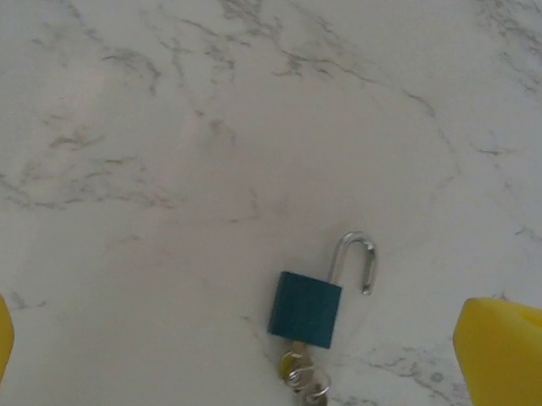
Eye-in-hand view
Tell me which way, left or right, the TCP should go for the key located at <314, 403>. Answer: Right
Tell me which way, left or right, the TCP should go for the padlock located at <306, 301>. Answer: Right
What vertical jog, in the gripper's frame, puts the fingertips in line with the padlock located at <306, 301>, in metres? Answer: 0.049 m down
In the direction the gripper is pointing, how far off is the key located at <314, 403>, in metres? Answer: About 0.038 m
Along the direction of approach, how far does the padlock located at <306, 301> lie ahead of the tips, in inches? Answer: About 2.2 in
